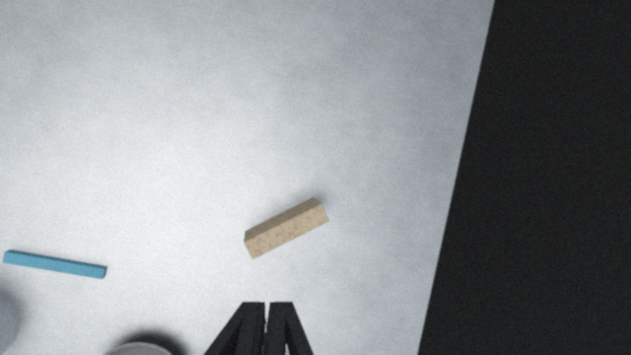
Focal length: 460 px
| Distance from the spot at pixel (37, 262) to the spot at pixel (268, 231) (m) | 0.233 m |
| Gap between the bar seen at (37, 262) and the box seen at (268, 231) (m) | 0.143 m |
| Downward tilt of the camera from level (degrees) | 81 degrees |
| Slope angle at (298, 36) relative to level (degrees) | 0 degrees |
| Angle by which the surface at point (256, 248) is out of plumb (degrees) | 90 degrees |
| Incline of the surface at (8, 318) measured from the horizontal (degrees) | 86 degrees |
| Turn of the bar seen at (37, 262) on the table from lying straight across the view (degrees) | 13 degrees |
